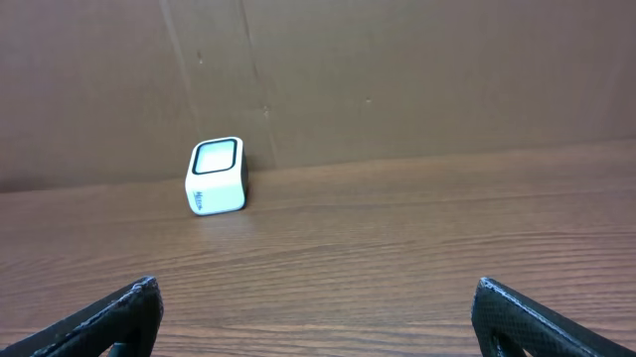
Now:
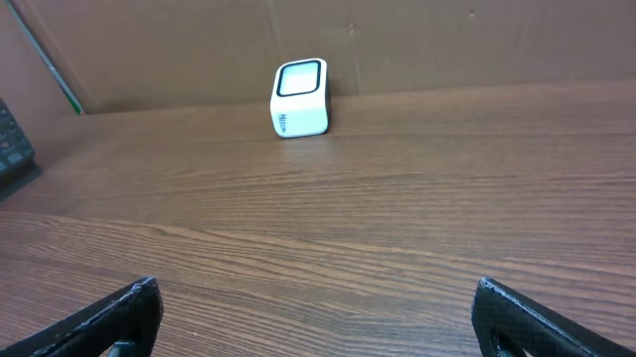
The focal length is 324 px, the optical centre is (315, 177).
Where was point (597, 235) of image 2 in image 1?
hidden
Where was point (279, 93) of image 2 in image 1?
[195, 171]
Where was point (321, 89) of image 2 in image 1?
[237, 167]
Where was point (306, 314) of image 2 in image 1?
out of view
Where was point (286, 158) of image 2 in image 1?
[201, 236]
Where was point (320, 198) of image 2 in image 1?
[235, 278]
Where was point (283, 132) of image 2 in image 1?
[199, 210]
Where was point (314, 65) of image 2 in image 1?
[230, 144]
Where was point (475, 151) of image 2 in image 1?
[380, 220]
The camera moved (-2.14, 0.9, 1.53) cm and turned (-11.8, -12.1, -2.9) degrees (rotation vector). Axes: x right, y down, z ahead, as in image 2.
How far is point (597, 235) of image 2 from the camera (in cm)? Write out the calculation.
In image 1: hidden, so can't triangulate
Depth by eye ≈ 27.7 cm
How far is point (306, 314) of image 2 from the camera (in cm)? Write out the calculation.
In image 1: out of view, so can't triangulate
Depth by eye ≈ 27.3 cm
